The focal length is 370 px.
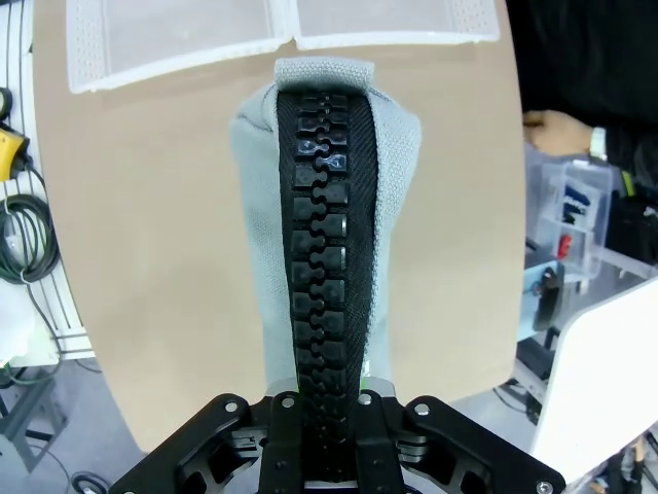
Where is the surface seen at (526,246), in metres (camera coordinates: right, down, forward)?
(0.710, -0.027, 1.217)

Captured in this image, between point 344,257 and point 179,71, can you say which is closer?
point 344,257

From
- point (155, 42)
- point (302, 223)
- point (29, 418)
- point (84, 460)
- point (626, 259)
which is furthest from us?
point (84, 460)

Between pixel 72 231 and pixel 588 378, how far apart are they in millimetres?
898

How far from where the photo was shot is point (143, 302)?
0.41m

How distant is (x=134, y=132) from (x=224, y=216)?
140 millimetres

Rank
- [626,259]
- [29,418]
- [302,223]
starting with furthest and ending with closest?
1. [626,259]
2. [29,418]
3. [302,223]

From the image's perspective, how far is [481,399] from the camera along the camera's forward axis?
1.59 metres

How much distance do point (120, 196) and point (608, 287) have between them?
2.29m

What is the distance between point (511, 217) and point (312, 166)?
0.45 meters

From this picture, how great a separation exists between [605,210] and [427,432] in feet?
6.00

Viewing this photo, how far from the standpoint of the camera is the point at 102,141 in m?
0.35

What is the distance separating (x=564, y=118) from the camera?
1.552 feet

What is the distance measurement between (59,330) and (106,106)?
1.366 feet

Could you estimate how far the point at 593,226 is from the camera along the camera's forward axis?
4.831 feet

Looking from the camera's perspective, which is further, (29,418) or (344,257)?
(29,418)

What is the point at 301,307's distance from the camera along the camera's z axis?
0.09 m

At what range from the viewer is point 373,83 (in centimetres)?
38.1

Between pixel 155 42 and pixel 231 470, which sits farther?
pixel 155 42

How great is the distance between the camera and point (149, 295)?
406 millimetres

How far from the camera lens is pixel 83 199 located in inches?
14.20

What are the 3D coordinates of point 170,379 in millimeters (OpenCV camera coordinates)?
(-208, 164, 441)

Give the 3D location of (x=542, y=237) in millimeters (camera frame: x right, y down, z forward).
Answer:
(969, -77, 1513)
